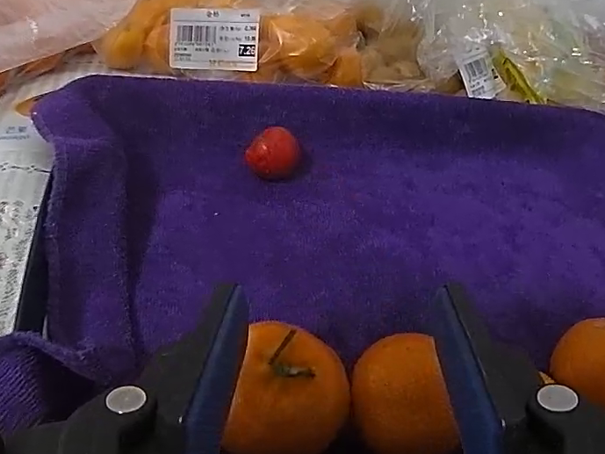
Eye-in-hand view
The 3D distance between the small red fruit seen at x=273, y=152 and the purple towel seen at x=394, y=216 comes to 6.4 cm.
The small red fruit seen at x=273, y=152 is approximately 2.5 cm in width.
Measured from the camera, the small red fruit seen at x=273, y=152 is 24.6 cm away.
